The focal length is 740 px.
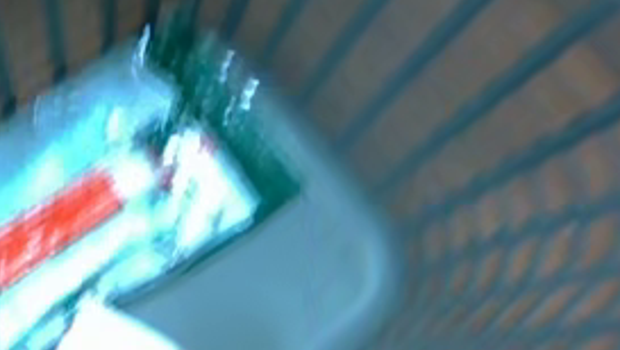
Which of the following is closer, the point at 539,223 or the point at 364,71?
the point at 539,223

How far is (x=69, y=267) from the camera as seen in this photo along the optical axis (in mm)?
367

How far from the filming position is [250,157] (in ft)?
1.454

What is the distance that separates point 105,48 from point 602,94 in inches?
10.29

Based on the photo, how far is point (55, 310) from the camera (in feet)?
1.204

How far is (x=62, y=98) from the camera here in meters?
0.412

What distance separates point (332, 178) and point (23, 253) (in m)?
0.192

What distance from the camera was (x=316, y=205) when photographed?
456 mm

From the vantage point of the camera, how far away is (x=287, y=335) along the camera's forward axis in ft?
1.396

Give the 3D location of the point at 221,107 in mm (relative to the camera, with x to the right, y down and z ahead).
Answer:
(-55, -41, 445)

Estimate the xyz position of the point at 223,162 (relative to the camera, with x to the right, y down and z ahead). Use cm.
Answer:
(-5.2, -0.7, 43.4)

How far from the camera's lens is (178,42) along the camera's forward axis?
44.6cm

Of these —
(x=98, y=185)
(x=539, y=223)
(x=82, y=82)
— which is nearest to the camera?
(x=539, y=223)

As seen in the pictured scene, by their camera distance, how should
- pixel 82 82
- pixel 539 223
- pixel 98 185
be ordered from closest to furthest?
pixel 539 223 < pixel 98 185 < pixel 82 82

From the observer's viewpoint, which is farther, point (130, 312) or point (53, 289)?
point (130, 312)

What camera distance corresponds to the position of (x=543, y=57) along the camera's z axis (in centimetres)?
32.5

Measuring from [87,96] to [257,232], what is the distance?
5.06 inches

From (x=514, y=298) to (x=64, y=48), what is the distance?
0.848ft

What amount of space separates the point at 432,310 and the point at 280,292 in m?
0.087

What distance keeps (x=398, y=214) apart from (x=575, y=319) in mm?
168

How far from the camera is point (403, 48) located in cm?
37.4

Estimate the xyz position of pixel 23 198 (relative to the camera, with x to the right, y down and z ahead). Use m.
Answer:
(-0.152, 0.013, 0.373)
